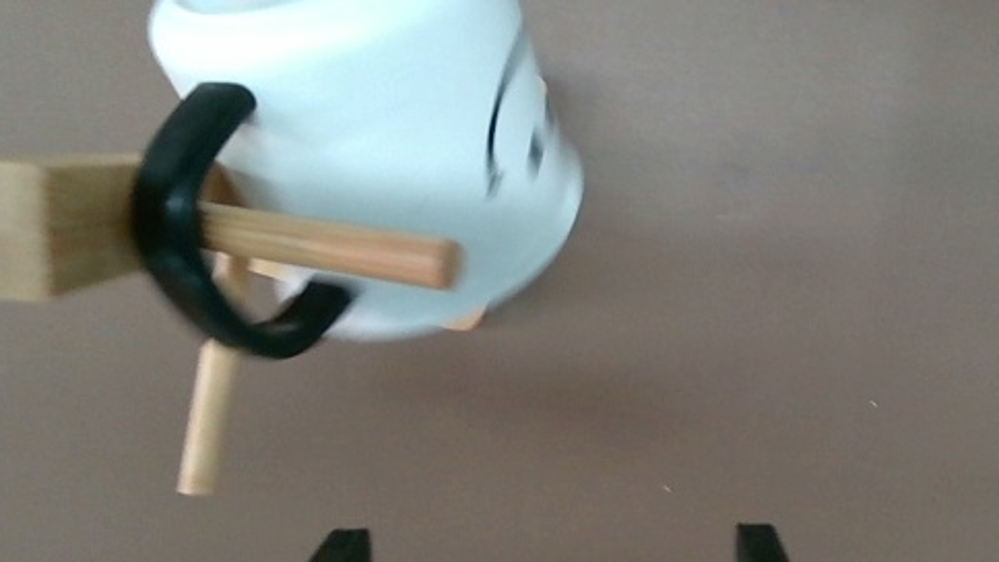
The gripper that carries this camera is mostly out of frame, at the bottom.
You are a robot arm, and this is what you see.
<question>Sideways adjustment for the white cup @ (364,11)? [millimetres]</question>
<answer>left by 41 millimetres</answer>
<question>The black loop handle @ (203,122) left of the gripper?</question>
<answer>yes</answer>
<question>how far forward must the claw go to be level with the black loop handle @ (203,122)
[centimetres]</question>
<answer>roughly 1.0 centimetres</answer>
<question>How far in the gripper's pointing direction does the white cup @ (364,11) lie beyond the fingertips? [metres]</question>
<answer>roughly 0.014 metres</answer>
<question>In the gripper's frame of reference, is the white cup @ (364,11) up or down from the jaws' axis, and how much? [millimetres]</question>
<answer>up by 113 millimetres</answer>
